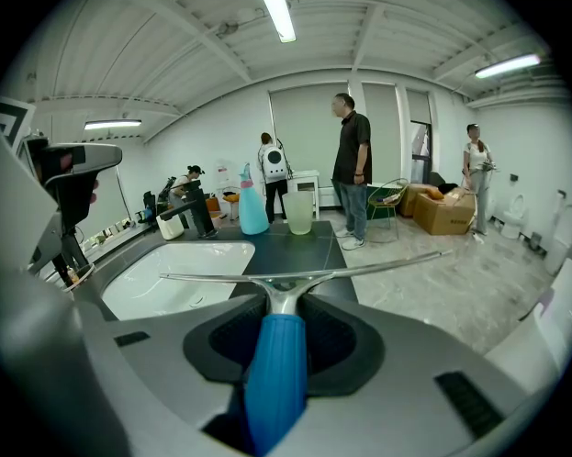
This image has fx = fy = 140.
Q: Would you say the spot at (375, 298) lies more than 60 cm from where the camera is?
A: yes
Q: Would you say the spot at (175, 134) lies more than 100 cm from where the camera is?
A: yes
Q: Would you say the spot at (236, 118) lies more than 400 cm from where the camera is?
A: no
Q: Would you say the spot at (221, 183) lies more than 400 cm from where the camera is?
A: no
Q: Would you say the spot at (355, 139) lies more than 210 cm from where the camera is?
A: no
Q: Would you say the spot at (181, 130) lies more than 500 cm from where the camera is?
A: no
